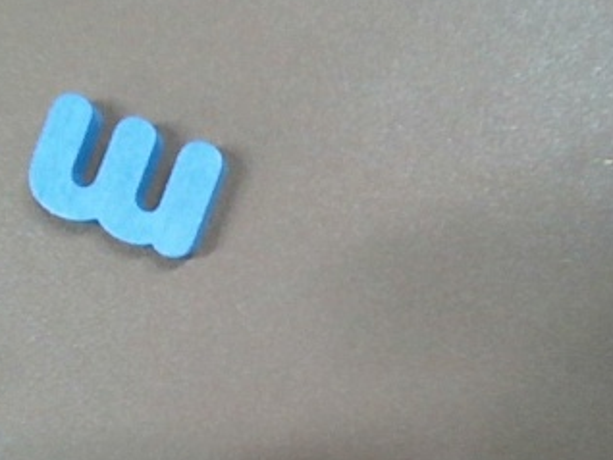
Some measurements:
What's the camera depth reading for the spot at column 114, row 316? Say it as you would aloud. fifteen centimetres
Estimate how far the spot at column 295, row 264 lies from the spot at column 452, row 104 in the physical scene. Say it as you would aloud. five centimetres
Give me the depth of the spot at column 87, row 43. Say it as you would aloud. sixteen centimetres
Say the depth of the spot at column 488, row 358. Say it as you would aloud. fifteen centimetres
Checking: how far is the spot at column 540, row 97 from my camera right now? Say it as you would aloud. sixteen centimetres
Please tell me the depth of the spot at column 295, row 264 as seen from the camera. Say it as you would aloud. fifteen centimetres
